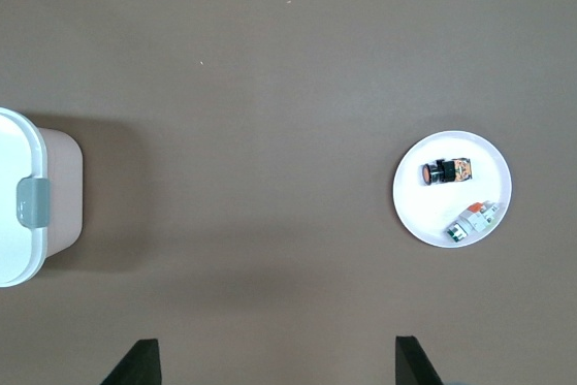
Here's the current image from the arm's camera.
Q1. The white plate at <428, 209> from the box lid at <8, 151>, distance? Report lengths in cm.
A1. 59.9 centimeters

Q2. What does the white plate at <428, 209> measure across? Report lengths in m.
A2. I'd estimate 0.186 meters.

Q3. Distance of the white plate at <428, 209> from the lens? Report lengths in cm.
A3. It's 64.4 centimeters away.

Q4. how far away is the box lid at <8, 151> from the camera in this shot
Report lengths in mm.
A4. That's 503 millimeters.

